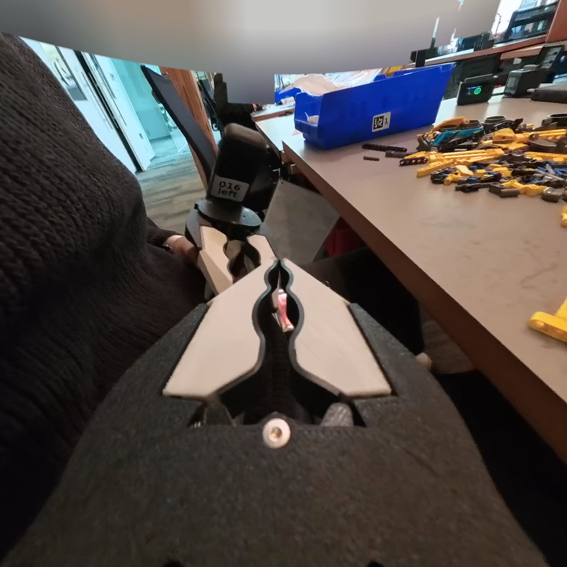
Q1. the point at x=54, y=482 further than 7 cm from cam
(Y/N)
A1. Y

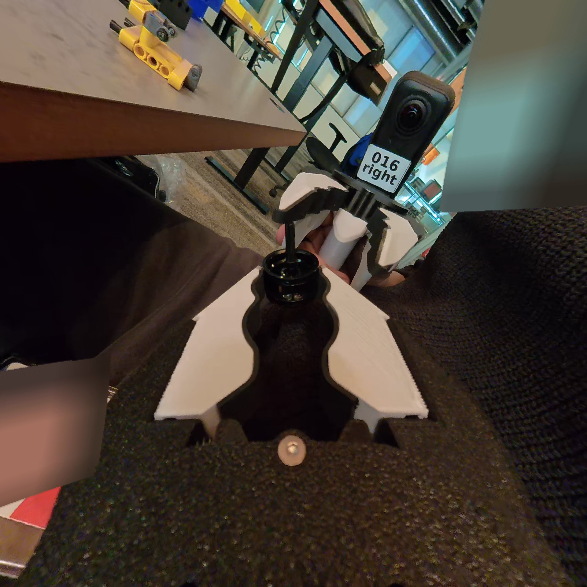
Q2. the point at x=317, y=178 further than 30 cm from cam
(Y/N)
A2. N

